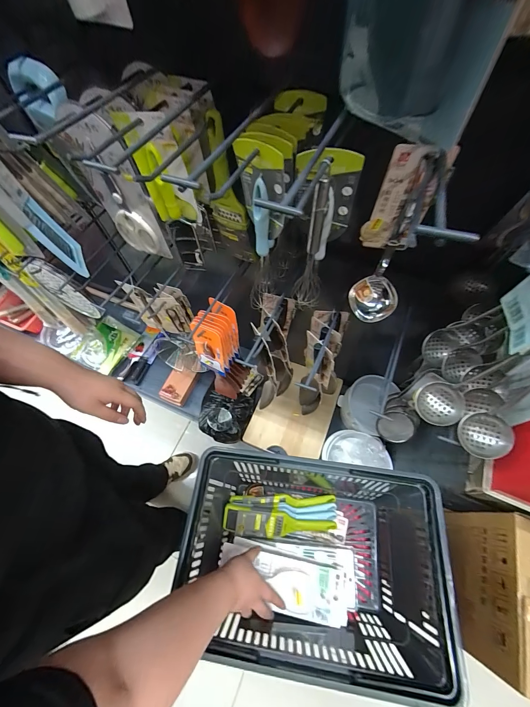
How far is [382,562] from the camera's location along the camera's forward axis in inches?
35.12

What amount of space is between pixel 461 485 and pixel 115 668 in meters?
0.603

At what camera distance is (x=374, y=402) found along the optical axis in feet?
3.490

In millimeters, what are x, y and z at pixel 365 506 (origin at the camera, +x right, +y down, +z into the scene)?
(267, 404, 751)

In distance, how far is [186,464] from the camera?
1234 millimetres

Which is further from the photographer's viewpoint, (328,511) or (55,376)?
(328,511)

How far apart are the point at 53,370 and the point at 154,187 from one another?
32.7 cm

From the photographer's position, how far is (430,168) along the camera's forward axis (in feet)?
1.051

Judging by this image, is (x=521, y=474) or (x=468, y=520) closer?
(x=521, y=474)

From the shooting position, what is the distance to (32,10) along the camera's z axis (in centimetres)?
44.7

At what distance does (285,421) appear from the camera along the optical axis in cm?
116.4

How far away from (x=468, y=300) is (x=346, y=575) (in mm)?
648

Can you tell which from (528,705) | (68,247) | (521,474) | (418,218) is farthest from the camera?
(528,705)

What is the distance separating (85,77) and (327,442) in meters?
1.131

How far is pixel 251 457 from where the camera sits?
0.595 meters

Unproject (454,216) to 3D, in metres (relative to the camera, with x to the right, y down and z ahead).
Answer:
(0.309, -0.223, 0.463)

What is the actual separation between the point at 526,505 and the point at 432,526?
15.3 cm

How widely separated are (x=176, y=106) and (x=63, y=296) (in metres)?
0.704

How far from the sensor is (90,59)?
0.475m

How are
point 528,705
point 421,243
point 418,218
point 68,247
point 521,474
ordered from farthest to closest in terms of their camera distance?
point 528,705 → point 68,247 → point 421,243 → point 521,474 → point 418,218

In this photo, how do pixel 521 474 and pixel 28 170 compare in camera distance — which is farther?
pixel 28 170

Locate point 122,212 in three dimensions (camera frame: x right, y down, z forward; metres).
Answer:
(-0.272, -0.269, 0.542)

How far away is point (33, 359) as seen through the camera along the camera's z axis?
1.310 ft
